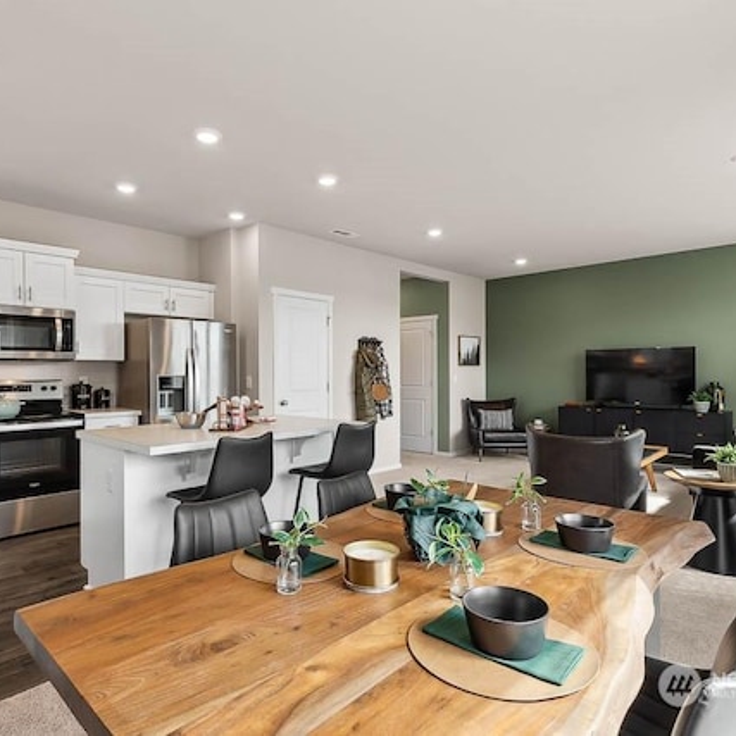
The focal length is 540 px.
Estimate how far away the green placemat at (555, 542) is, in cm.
152.3
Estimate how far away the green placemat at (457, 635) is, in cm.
97.2
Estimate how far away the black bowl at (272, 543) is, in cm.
146.1
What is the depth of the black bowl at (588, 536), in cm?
150.2
